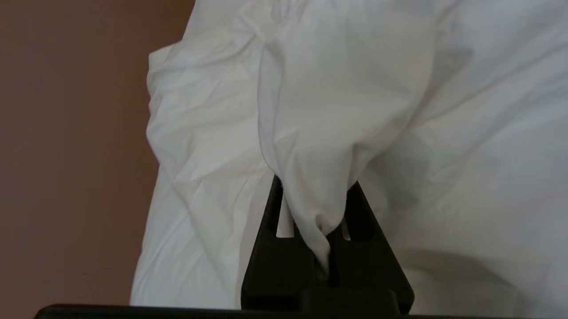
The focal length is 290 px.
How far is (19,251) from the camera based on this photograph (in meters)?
1.021

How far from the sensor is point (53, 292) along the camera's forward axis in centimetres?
106.6

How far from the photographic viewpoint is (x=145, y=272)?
1.851ft

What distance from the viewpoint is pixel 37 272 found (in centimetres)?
104.7

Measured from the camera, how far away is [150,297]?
52.9 centimetres

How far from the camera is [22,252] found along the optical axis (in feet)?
3.371
